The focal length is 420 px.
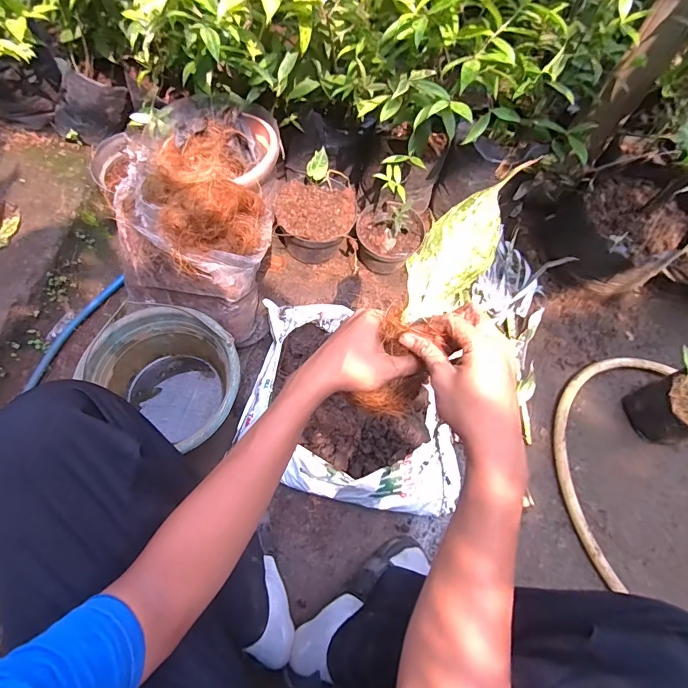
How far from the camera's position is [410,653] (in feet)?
1.165

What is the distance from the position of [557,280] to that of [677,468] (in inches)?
16.77

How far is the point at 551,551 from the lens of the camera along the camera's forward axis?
29.80 inches

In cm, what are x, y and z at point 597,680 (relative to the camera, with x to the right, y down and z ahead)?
(18.9, 25.2, 34.1)

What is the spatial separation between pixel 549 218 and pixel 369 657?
99.2 centimetres

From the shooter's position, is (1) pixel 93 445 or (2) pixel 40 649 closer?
(2) pixel 40 649

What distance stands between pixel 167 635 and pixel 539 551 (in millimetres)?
630

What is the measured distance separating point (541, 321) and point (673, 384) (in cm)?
24.2

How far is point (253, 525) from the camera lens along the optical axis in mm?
400

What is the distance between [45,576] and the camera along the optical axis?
36.2cm

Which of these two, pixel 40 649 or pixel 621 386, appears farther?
pixel 621 386

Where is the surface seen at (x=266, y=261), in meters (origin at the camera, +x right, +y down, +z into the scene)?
(-0.180, -0.191, 0.924)

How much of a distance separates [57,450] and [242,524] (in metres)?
0.181

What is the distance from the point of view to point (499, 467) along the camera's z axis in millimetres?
343

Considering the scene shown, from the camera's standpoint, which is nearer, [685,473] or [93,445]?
[93,445]

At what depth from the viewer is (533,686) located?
364 millimetres

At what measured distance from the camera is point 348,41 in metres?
0.689

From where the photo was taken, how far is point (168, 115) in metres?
0.782

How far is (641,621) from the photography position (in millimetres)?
349

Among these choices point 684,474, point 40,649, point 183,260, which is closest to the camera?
point 40,649

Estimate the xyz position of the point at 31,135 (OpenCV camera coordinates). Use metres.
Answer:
(-0.765, -0.511, 0.939)

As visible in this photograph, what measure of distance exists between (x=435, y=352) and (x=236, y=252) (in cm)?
38.6

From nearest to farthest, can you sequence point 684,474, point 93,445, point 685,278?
point 93,445 → point 684,474 → point 685,278
